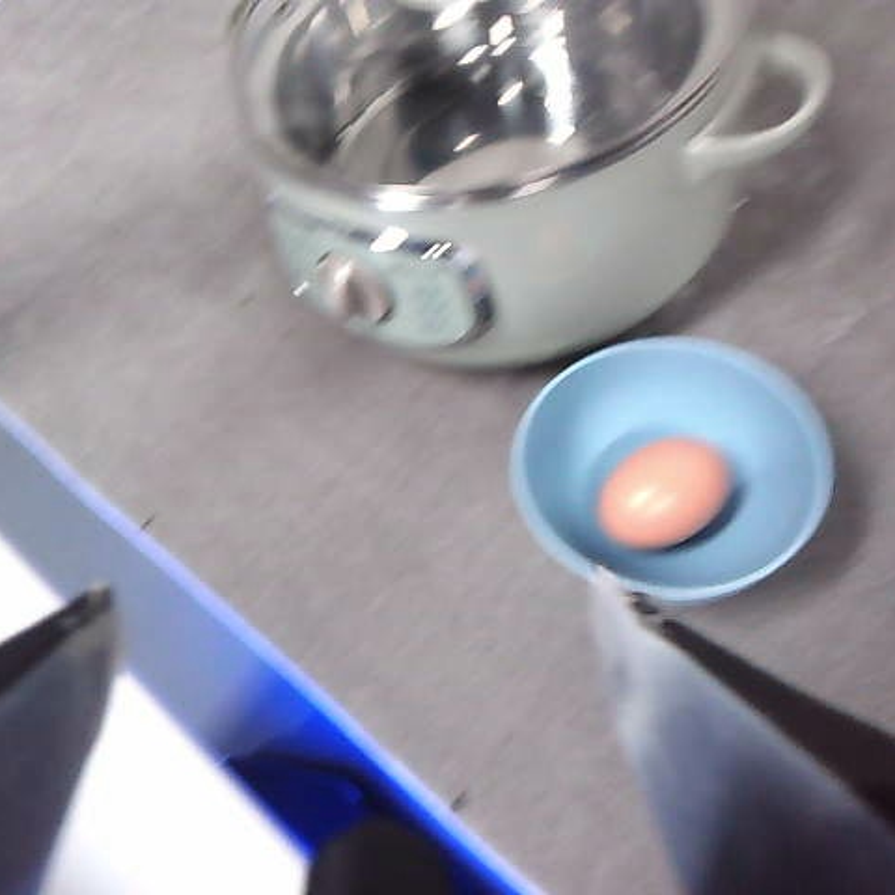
Measured left/right from the fingertips, the bowl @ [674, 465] sits 13 centimeters to the right.
Only counting the approach direction, the bowl is forward of the fingertip plane by 22 centimeters.
